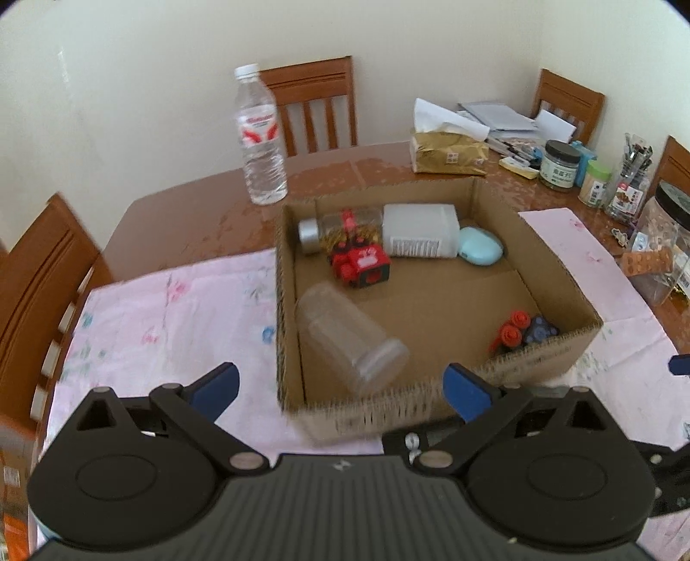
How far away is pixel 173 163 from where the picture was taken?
112.2 centimetres

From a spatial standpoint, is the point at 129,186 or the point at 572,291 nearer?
the point at 572,291

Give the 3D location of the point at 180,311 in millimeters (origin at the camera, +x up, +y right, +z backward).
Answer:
(-25, -187, -340)

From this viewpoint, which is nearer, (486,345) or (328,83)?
(486,345)

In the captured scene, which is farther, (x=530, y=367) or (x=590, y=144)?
(x=590, y=144)

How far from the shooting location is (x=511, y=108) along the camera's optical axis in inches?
47.31

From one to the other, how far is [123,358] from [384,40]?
1278 mm

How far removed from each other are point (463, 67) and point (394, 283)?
1.269 m

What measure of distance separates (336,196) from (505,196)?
294 mm

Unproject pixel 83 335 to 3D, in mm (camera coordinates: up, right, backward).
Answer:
(-61, -343, -324)

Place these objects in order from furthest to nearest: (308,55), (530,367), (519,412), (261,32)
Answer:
(308,55), (261,32), (530,367), (519,412)

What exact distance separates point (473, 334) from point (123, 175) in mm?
1428

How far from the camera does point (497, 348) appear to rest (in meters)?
0.248

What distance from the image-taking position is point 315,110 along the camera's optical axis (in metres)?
1.068

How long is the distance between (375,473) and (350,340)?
6.82 inches

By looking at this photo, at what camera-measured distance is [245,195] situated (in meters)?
0.518

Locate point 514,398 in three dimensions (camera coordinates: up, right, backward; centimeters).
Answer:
(-3.3, 5.2, -8.2)

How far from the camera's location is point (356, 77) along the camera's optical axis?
1041mm

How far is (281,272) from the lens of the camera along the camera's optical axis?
0.886 ft

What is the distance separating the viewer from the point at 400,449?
0.714 ft

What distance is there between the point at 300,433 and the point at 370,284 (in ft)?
0.563

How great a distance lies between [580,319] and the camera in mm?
217

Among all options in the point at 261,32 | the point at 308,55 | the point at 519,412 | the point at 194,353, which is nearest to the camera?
the point at 519,412
